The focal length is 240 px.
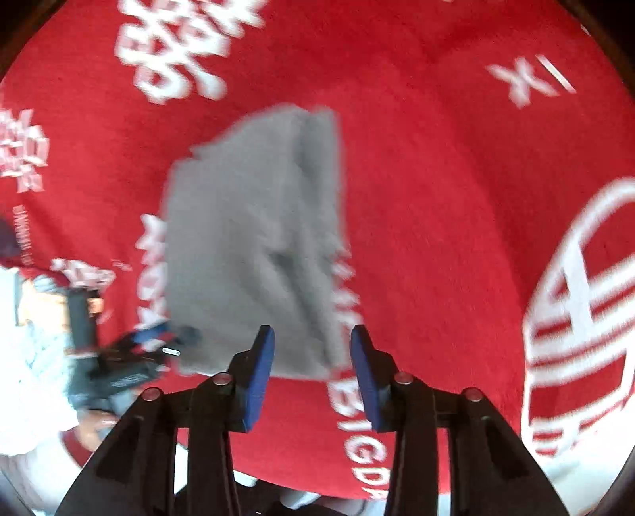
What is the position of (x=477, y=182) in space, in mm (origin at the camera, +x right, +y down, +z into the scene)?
(138, -74, 161)

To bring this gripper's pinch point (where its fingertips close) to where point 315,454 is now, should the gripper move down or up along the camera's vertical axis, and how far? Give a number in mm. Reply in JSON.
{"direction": "down", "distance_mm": 138}

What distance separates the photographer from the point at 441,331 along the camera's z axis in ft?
0.491

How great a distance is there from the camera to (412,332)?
15.8 cm

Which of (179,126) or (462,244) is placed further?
(179,126)

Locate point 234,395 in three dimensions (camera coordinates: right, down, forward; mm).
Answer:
(-26, 42, 71)

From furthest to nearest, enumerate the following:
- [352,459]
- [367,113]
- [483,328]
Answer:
[367,113], [352,459], [483,328]

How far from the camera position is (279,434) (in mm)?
204

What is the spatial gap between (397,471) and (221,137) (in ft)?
1.234

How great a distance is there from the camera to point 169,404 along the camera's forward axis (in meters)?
0.066

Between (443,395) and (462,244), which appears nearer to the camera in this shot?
(443,395)

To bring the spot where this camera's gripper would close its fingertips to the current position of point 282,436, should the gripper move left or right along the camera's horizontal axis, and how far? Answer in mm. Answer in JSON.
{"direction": "left", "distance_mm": 31}

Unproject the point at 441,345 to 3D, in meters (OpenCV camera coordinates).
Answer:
(0.090, 0.052, 0.148)

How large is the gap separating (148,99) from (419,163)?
1.066 ft

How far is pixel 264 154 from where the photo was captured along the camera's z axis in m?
0.230

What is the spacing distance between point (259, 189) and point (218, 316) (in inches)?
5.22

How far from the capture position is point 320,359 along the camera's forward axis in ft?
0.588

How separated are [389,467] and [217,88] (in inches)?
17.17

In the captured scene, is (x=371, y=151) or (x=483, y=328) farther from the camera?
(x=371, y=151)

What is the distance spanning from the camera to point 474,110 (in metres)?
0.157

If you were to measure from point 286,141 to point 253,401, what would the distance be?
223 mm

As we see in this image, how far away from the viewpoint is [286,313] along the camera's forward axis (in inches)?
7.71

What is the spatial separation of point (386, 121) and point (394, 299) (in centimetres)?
16.4

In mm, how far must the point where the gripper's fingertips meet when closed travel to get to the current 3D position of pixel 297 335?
63

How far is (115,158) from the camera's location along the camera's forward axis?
26.4 centimetres

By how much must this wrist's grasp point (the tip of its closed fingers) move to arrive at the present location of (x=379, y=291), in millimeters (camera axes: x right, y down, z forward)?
(48, -21, 43)

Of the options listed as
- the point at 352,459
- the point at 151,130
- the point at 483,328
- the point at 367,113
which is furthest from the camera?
the point at 151,130
